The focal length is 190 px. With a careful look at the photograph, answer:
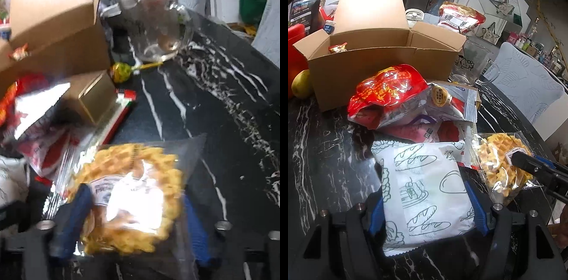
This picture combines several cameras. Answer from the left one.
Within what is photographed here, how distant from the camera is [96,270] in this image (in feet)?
0.38

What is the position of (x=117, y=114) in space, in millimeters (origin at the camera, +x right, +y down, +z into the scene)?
(-23, -27, 197)

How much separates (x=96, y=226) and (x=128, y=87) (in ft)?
0.60

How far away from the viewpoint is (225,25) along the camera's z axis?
1.48 metres

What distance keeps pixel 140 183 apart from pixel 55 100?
0.336 ft

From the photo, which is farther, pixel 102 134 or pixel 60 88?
pixel 102 134

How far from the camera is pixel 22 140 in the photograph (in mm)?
198

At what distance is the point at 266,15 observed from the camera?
0.42m

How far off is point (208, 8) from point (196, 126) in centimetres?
217.6

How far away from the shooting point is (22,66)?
0.20 m

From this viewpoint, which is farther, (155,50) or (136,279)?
(155,50)

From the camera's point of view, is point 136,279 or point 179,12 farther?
point 179,12

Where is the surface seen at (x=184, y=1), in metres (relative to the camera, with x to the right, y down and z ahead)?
(0.165, -0.496, 0.536)

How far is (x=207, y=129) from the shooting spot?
175mm

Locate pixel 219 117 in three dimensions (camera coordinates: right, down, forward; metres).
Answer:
(0.081, -0.023, 0.181)

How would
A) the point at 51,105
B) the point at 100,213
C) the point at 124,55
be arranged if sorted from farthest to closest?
the point at 124,55 > the point at 51,105 > the point at 100,213

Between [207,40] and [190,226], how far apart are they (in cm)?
32.0

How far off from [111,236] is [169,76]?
0.680 ft

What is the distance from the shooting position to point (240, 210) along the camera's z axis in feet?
0.40

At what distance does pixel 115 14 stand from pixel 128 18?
170 mm

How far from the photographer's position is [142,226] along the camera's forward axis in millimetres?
95

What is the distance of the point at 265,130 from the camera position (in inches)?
6.28

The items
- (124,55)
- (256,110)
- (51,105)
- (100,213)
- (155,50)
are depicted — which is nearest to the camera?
(100,213)
